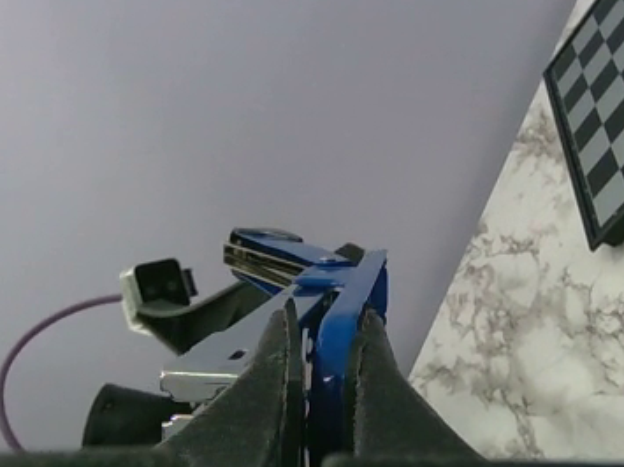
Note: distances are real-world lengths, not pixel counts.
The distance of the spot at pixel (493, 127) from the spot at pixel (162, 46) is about 16 inches.
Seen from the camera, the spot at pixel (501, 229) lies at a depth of 30 inches.
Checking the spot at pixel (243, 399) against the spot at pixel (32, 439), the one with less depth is the spot at pixel (243, 399).
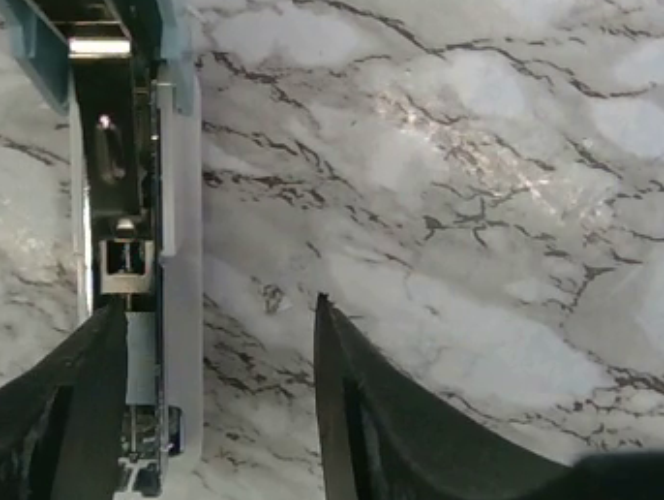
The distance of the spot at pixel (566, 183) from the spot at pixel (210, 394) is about 4 inches.
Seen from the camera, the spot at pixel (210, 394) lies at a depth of 8 inches.
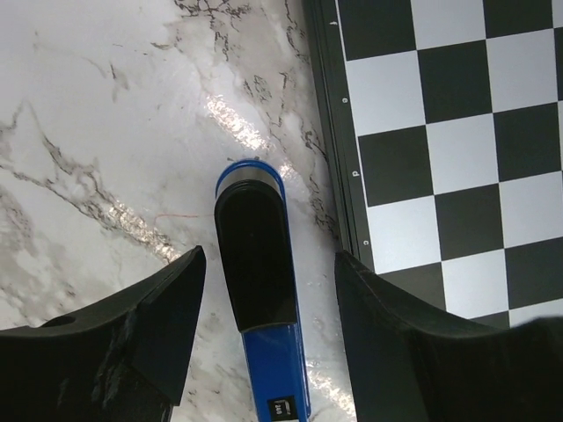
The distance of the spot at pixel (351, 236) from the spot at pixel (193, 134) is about 4 inches.
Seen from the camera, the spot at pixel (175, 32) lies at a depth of 7 inches.
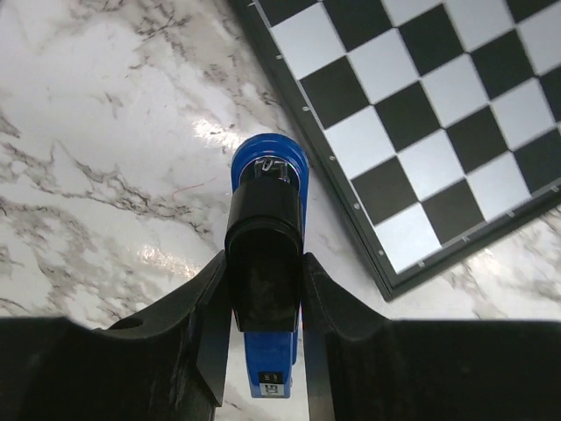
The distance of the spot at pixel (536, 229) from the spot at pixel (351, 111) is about 7 inches.
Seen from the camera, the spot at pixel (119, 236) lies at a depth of 9 inches.
